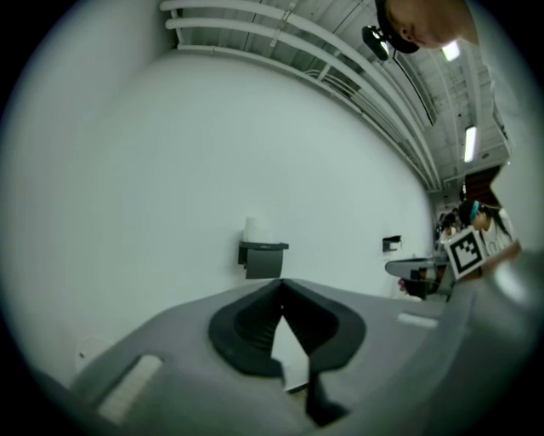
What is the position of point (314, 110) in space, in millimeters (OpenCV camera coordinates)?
(344, -939, 914)

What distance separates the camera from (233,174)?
582 millimetres

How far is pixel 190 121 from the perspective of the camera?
52.5cm

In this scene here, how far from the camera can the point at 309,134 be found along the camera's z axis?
2.703ft

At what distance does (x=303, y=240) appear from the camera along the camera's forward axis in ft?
2.229

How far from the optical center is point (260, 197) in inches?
24.34

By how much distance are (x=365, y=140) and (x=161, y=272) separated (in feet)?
6.601

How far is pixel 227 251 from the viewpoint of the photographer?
20.65 inches

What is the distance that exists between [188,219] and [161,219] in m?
0.119

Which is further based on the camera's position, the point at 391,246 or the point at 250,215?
the point at 391,246

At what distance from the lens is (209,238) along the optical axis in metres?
0.505

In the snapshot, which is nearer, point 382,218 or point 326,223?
point 326,223

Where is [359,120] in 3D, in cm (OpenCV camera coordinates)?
(105.9, -122.5, 123.3)

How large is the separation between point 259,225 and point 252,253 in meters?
0.161

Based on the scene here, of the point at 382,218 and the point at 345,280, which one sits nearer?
the point at 345,280

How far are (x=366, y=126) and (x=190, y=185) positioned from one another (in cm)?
207.1

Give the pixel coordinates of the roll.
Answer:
(255, 228)

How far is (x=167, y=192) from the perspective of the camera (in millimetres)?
456
